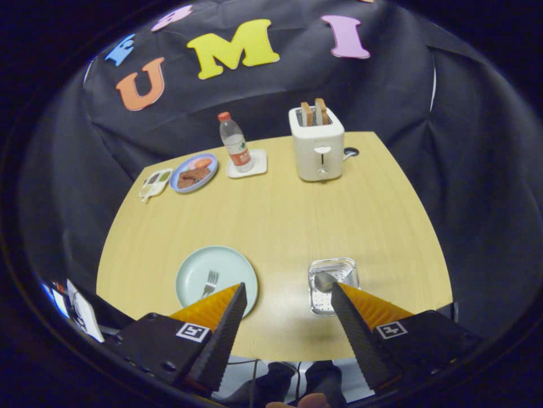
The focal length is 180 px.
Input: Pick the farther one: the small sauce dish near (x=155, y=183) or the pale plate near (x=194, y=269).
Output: The small sauce dish.
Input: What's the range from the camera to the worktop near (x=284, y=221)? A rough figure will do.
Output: About 0.43 metres.
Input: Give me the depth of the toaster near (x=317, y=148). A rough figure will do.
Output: About 0.38 metres.
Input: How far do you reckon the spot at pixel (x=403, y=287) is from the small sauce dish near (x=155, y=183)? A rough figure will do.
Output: About 0.88 metres.
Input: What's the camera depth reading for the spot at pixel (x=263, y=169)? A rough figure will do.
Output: About 0.56 metres.
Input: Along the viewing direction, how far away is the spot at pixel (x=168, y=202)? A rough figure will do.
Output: About 0.56 metres.
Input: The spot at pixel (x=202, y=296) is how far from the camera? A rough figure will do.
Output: About 0.33 metres.
